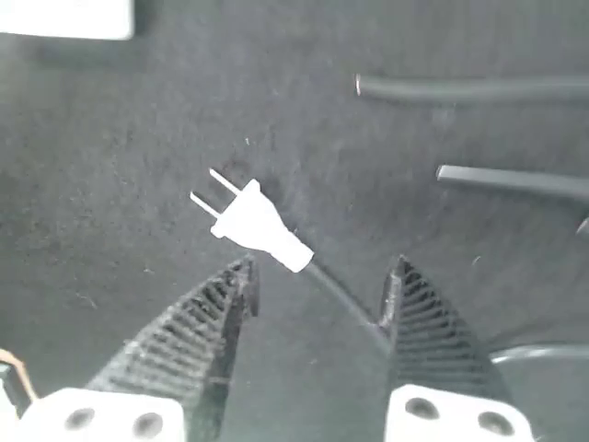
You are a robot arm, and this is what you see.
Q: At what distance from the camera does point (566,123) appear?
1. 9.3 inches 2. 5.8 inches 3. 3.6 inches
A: 2.
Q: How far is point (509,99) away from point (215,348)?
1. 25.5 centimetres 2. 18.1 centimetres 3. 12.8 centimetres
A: 3.
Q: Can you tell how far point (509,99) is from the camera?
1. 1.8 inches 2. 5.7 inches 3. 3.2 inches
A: 2.
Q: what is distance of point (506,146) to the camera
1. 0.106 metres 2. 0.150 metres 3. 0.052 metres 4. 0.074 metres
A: 2.
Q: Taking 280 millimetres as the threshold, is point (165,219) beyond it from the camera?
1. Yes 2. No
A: 2.
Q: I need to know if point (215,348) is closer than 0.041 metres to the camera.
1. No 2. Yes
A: 1.
